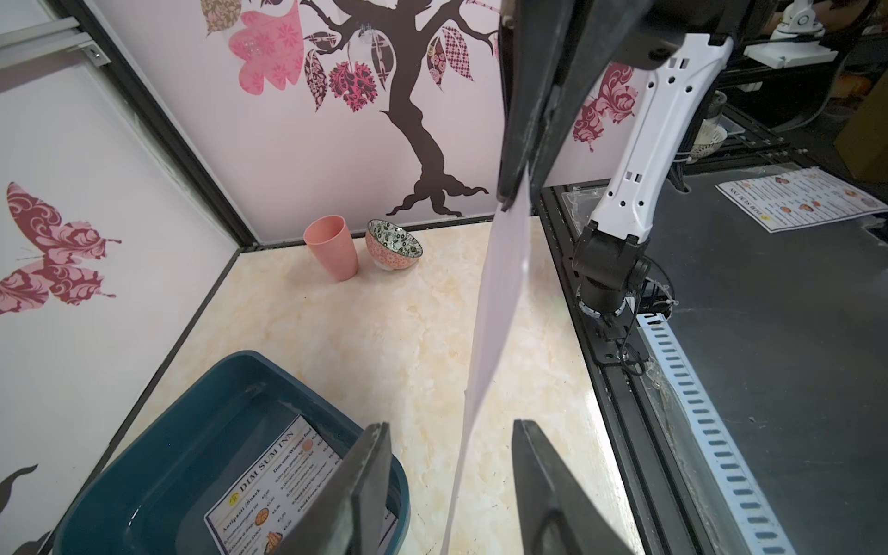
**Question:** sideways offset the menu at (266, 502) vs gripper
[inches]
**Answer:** The left/right displacement of the menu at (266, 502) relative to the tool tip is 8.8 inches left.

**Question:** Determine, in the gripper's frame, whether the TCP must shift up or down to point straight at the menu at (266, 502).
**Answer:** For pointing at the menu at (266, 502), the required vertical shift in the gripper frame is down.

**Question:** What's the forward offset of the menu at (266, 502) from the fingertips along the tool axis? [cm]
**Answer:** The approach depth from the fingertips to the menu at (266, 502) is about 15.8 centimetres.

